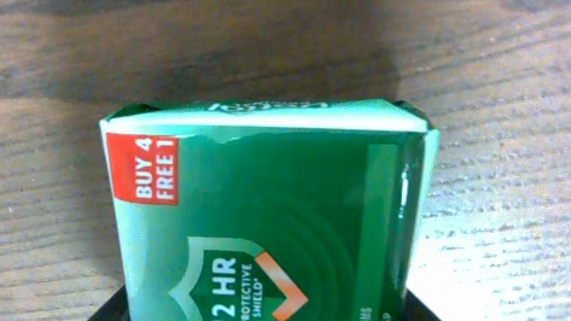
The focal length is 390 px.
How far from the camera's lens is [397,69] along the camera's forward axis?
0.273 feet

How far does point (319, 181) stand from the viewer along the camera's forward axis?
6.1cm

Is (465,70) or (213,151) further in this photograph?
(465,70)

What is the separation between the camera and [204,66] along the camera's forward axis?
0.082 meters

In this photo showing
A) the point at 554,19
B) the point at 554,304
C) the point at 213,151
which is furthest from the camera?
the point at 554,304

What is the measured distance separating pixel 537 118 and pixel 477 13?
26 millimetres

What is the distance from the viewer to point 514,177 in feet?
0.298

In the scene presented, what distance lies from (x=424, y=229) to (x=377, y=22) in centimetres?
4.8

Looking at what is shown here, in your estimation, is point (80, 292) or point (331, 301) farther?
point (80, 292)

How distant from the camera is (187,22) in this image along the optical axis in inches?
3.14

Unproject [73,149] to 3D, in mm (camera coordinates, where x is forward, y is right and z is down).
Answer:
(88, -50, -3)

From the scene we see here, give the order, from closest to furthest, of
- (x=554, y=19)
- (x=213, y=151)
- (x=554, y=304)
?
(x=213, y=151) → (x=554, y=19) → (x=554, y=304)

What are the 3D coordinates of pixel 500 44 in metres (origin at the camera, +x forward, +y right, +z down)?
(0.082, 0.043, -0.023)

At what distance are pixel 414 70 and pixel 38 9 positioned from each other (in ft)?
0.263

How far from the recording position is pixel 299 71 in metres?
0.083

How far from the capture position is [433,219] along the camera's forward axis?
3.69 inches

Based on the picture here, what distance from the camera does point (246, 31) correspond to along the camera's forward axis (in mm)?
80

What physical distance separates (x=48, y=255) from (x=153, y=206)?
5.5cm

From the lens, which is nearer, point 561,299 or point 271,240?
point 271,240

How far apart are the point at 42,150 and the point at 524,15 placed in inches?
4.23

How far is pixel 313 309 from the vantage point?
67 mm

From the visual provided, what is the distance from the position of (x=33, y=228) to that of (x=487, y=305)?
0.115 m

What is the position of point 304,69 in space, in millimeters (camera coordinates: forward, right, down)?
(83, 4, -19)
